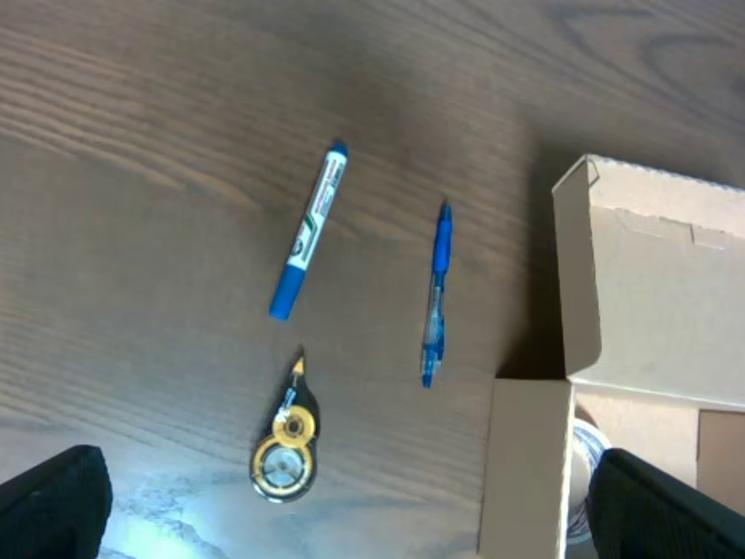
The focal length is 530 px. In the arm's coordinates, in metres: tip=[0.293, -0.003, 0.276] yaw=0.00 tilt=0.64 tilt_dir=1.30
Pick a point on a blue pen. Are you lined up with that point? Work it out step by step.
Blue pen: pixel (443, 239)
Going straight down, the gripper lands at: (262, 399)
Gap right in the picture ≈ 0.135 m
Gap up in the picture ≈ 0.124 m
Picture right, in the arm's axes = (cos(yaw), sin(yaw)) = (cos(0.00), sin(0.00)) = (1.000, 0.000)
Picture up, in the arm's axes = (-sin(yaw), cos(yaw)) = (0.000, 1.000)
Move = gap right * picture right + gap up * picture up = 0.135 * (1.000, 0.000) + 0.124 * (0.000, 1.000) = (0.135, 0.124) m
New position = tip + move = (0.293, -0.003) + (0.135, 0.124) = (0.428, 0.121) m
Length of the move = sqrt(0.135^2 + 0.124^2) = 0.183 m
Lined up (within 0.02 m)? 0.183 >= 0.02, so no
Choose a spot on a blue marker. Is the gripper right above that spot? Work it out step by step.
Blue marker: pixel (311, 231)
Going straight down, the gripper lands at: (262, 399)
Gap right in the picture ≈ 0.030 m
Gap up in the picture ≈ 0.122 m
Picture right, in the arm's axes = (cos(yaw), sin(yaw)) = (cos(0.00), sin(0.00)) = (1.000, 0.000)
Picture up, in the arm's axes = (-sin(yaw), cos(yaw)) = (0.000, 1.000)
Move = gap right * picture right + gap up * picture up = 0.030 * (1.000, 0.000) + 0.122 * (0.000, 1.000) = (0.030, 0.122) m
New position = tip + move = (0.293, -0.003) + (0.030, 0.122) = (0.323, 0.119) m
Length of the move = sqrt(0.030^2 + 0.122^2) = 0.126 m
Lined up (within 0.02 m)? 0.126 >= 0.02, so no
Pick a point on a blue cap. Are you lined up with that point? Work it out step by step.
Blue cap: pixel (288, 284)
Going straight down, the gripper lands at: (262, 399)
Gap right in the picture ≈ 0.015 m
Gap up in the picture ≈ 0.082 m
Picture right, in the arm's axes = (cos(yaw), sin(yaw)) = (cos(0.00), sin(0.00)) = (1.000, 0.000)
Picture up, in the arm's axes = (-sin(yaw), cos(yaw)) = (0.000, 1.000)
Move = gap right * picture right + gap up * picture up = 0.015 * (1.000, 0.000) + 0.082 * (0.000, 1.000) = (0.015, 0.082) m
New position = tip + move = (0.293, -0.003) + (0.015, 0.082) = (0.308, 0.079) m
Length of the move = sqrt(0.015^2 + 0.082^2) = 0.083 m
Lined up (within 0.02 m)? 0.083 >= 0.02, so no
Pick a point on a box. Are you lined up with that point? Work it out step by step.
Box: pixel (707, 282)
Going straight down, the gripper lands at: (262, 399)
Gap right in the picture ≈ 0.285 m
Gap up in the picture ≈ 0.082 m
Picture right, in the arm's axes = (cos(yaw), sin(yaw)) = (cos(0.00), sin(0.00)) = (1.000, 0.000)
Picture up, in the arm's axes = (-sin(yaw), cos(yaw)) = (0.000, 1.000)
Move = gap right * picture right + gap up * picture up = 0.285 * (1.000, 0.000) + 0.082 * (0.000, 1.000) = (0.285, 0.082) m
New position = tip + move = (0.293, -0.003) + (0.285, 0.082) = (0.578, 0.079) m
Length of the move = sqrt(0.285^2 + 0.082^2) = 0.297 m
Lined up (within 0.02 m)? 0.297 >= 0.02, so no
